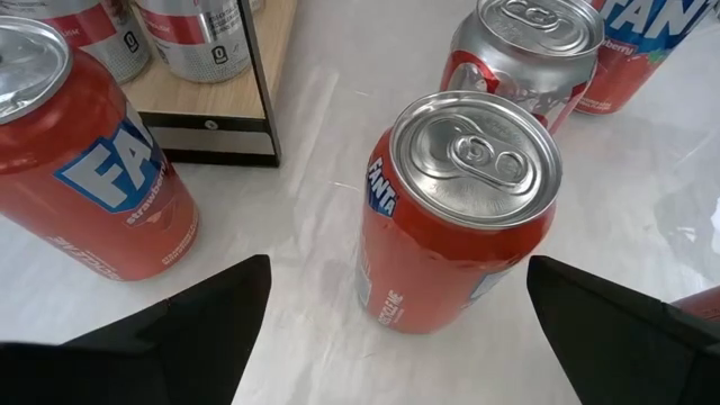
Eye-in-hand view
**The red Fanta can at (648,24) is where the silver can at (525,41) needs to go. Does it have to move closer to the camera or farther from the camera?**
farther

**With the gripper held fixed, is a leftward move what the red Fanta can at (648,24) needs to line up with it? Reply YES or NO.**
YES.

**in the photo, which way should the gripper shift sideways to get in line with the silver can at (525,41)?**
right

